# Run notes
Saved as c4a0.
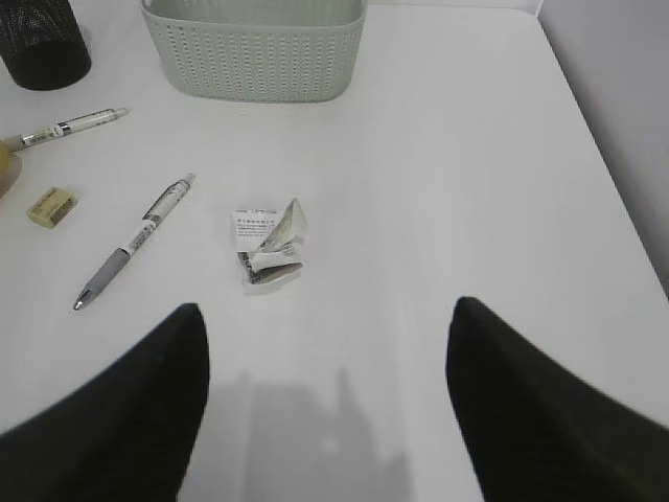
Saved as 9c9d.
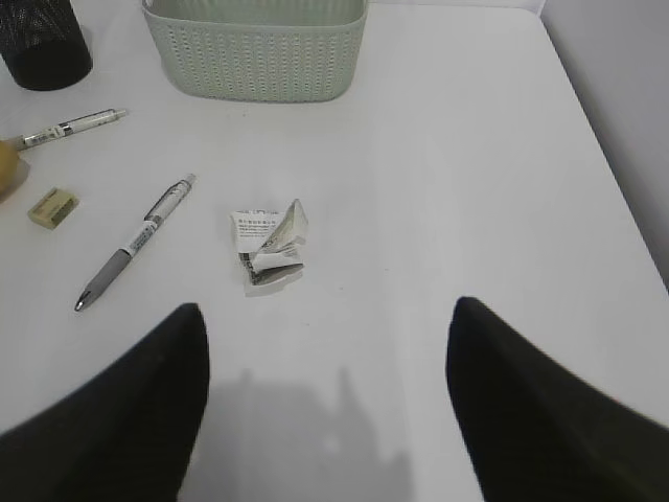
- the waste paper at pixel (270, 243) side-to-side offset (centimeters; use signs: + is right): -4.3
